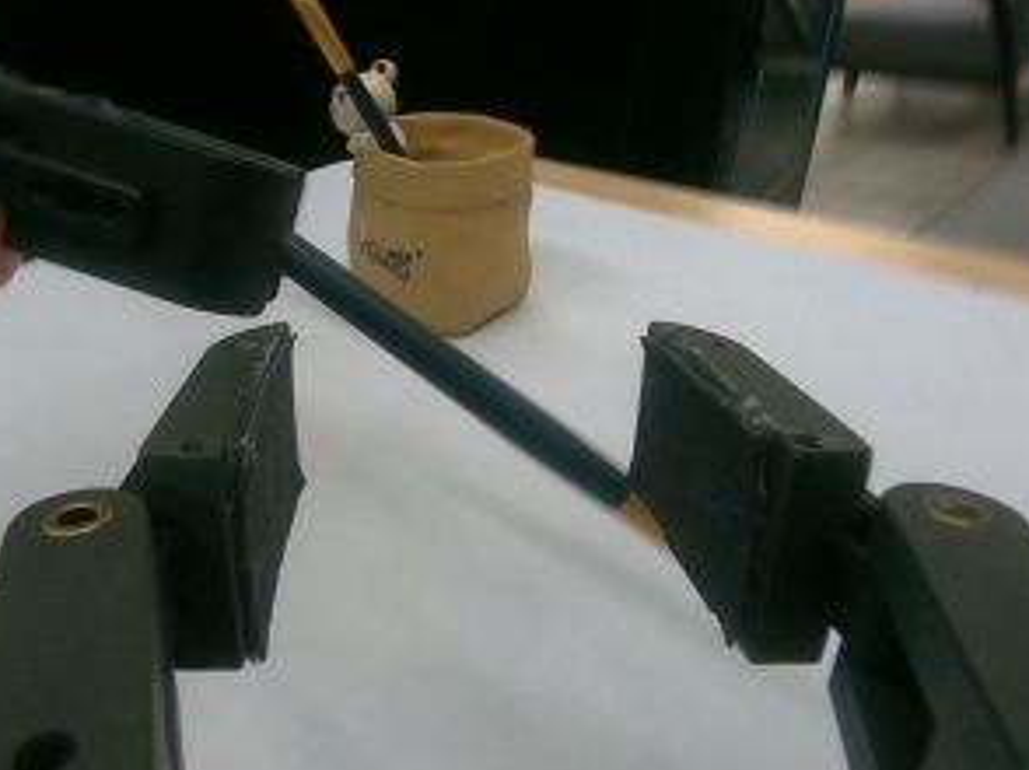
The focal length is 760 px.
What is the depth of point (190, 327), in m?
0.353
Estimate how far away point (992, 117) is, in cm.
298.8
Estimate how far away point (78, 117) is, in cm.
10.2
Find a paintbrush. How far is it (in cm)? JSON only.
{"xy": [351, 85], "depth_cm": 29.2}
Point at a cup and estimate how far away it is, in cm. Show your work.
Position in the image: (439, 204)
Edges: (351, 221), (526, 225)
Apparent span = √((526 − 351)² + (225 − 221)²) = 175 px
True span ≈ 7.5 cm
Distance = focal length × true span ÷ apparent span = 760 × 7.5 ÷ 175 = 32.6 cm
